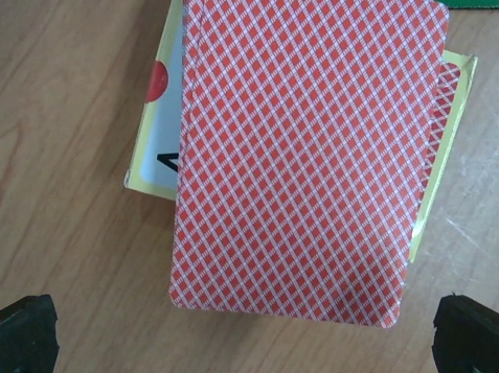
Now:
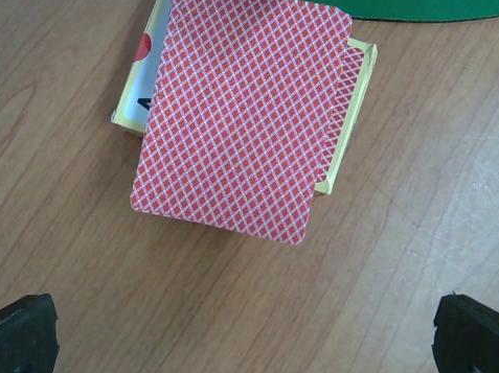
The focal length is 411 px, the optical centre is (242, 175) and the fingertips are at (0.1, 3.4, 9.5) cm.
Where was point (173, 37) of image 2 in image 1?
[196, 67]
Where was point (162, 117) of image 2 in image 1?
[197, 183]
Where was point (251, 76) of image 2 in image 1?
[313, 113]
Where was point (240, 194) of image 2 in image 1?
[311, 273]
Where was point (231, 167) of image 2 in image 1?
[297, 240]
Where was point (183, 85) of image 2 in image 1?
[219, 135]
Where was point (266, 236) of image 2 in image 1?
[350, 321]
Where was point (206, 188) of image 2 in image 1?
[266, 270]
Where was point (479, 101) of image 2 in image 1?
out of view
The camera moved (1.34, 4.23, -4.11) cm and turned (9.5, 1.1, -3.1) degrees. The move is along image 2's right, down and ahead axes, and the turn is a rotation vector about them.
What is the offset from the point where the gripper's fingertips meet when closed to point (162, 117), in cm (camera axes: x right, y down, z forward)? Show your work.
Match in image 1: (197, 183)
Lens distortion: small
Corrected for the turn = (197, 183) rotated by (-9.5, -1.1, 3.1) degrees = (186, 249)
Parallax in y = 249 - 117 = 132 px
Pixels from centre = 249 - 175 = 74 px
Depth = (focal length · move down - pixels from centre · move ahead) / parallax = (411 · 4.23 - 74 · (-4.11)) / 132 = (1738.53 - (-304.14)) / 132 = 2042.67 / 132 = 15.5 cm
Right of the camera = (x - centre x) · depth / focal length = (162 - 242) · 15.5 / 411 = -3.0 cm
Down from the camera = (y - centre y) · depth / focal length = (117 - 175) · 15.5 / 411 = -2.2 cm
Offset = (right, down, depth) - fingertips = (-3.0, -2.2, 15.5) - (0.1, 3.4, 9.5) = (-3.1, -5.6, 6.0) cm
Would closing now pinch that exact spot? no
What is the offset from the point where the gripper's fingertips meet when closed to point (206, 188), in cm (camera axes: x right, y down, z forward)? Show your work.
Match in image 1: (266, 270)
Lens distortion: small
Corrected for the turn = (266, 270) rotated by (-9.5, -1.1, 3.1) degrees = (252, 346)
Parallax in y = 346 - 188 = 158 px
Pixels from centre = 346 - 175 = 171 px
Depth = (focal length · move down - pixels from centre · move ahead) / parallax = (411 · 4.23 - 171 · (-4.11)) / 158 = (1738.53 - (-702.81)) / 158 = 2441.34 / 158 = 15.5 cm
Right of the camera = (x - centre x) · depth / focal length = (206 - 242) · 15.5 / 411 = -1.4 cm
Down from the camera = (y - centre y) · depth / focal length = (188 - 175) · 15.5 / 411 = 0.5 cm
Offset = (right, down, depth) - fingertips = (-1.4, 0.5, 15.5) - (0.1, 3.4, 9.5) = (-1.5, -2.9, 6.0) cm
Would closing now pinch that exact spot? no
